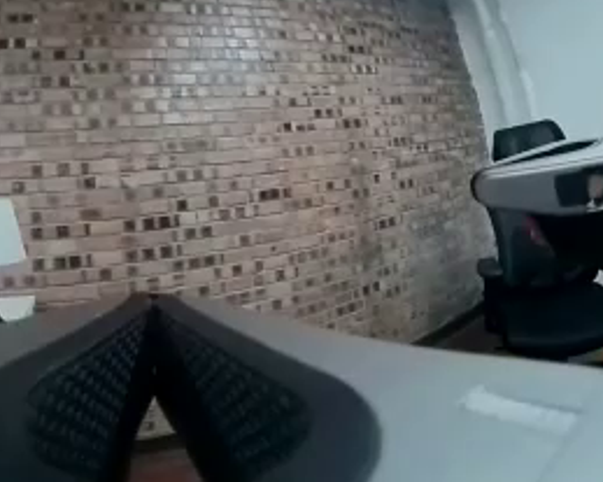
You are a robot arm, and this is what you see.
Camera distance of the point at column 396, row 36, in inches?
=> 84.7 in
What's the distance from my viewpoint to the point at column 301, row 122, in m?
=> 1.704 m
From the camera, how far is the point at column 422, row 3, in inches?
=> 93.1 in
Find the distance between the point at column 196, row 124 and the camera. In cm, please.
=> 138.6 cm
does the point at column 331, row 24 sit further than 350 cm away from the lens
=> nope
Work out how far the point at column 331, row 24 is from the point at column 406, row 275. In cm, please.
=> 146.4 cm
